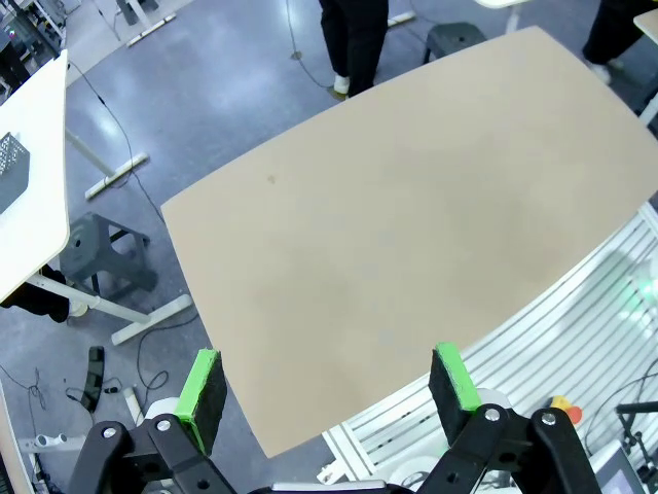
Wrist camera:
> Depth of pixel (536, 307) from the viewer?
74.1 cm
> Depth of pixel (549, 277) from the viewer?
62.7 cm
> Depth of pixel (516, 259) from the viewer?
65.0 cm
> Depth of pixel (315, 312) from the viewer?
67.6 cm
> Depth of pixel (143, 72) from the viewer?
240.6 cm
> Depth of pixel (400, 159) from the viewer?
75.9 cm
